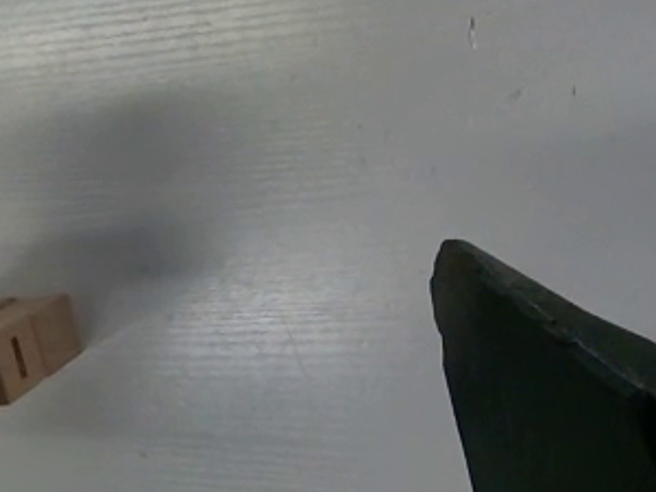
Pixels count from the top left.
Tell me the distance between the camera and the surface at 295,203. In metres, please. 0.359 m or so.
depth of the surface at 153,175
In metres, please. 0.369 m, roughly.
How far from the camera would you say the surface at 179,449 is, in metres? I'd estimate 0.401 m.
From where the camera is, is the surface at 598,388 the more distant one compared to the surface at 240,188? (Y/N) N
